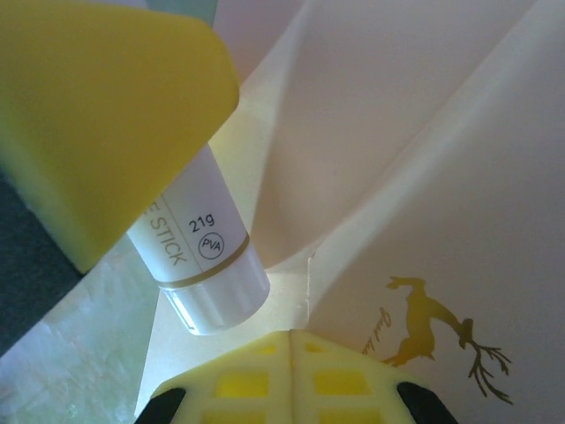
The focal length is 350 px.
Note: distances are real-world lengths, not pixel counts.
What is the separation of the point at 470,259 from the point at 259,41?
2.74 inches

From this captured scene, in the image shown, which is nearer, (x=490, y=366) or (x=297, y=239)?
(x=490, y=366)

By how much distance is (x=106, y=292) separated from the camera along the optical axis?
15.0 cm

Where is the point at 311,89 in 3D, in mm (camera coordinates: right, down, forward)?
(6, -28, 79)

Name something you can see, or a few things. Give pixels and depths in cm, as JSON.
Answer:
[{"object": "glue stick", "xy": [199, 266], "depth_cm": 7.2}]

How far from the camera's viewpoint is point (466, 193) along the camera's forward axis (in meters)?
0.061

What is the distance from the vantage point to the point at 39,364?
8.32 inches

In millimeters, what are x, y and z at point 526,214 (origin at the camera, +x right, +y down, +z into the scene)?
(41, 0, 58)

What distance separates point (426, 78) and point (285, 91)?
0.108 feet

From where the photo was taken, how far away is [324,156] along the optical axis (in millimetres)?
79

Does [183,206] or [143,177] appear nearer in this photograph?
[143,177]

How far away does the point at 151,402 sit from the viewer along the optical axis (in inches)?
2.37

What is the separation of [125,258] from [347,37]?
115 mm

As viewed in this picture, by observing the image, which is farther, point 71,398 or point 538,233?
point 71,398

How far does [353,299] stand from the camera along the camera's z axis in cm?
7.8

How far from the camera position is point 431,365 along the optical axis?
0.069m

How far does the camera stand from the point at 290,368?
0.229 ft

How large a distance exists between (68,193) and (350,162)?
0.176 ft
